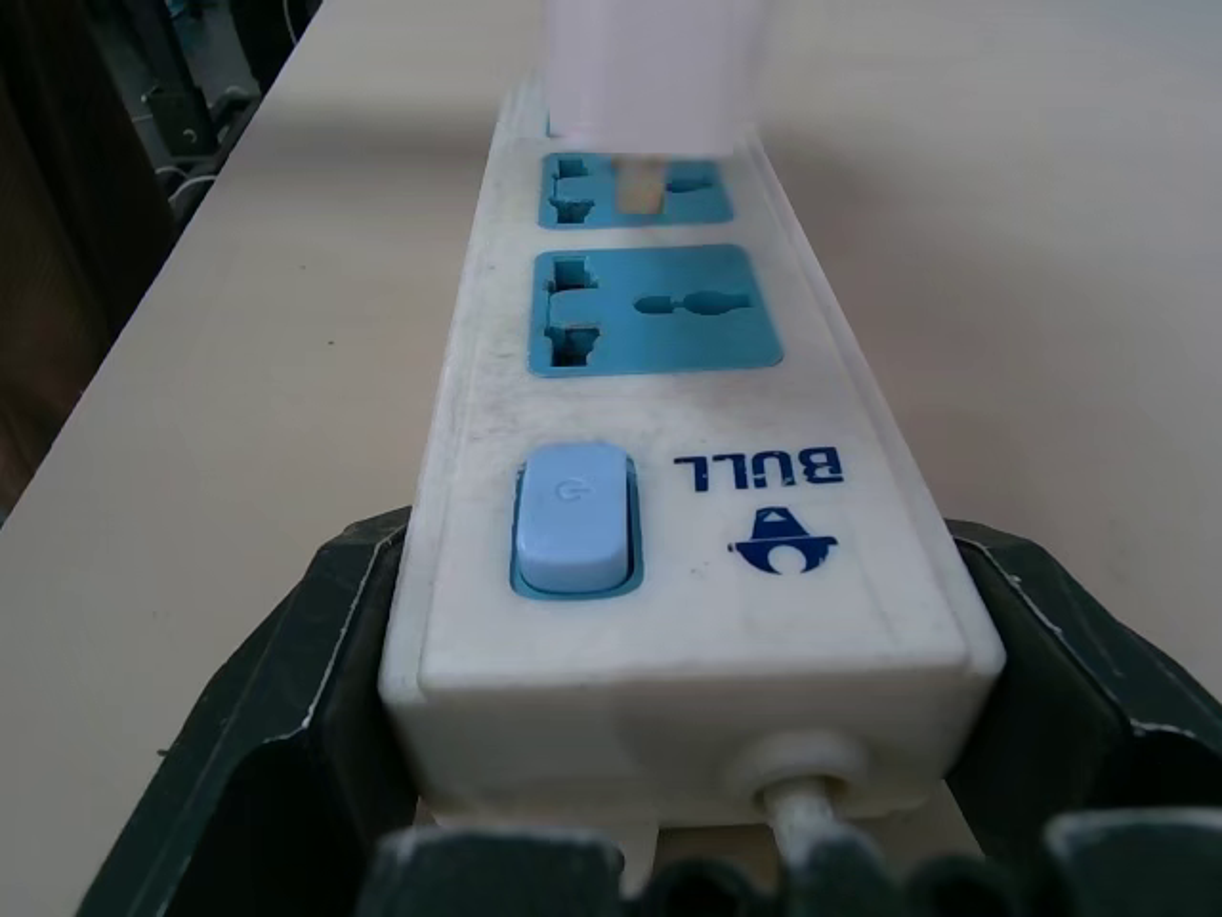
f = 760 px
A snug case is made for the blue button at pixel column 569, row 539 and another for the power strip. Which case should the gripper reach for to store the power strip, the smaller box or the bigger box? The bigger box
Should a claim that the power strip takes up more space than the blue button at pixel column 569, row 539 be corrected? No
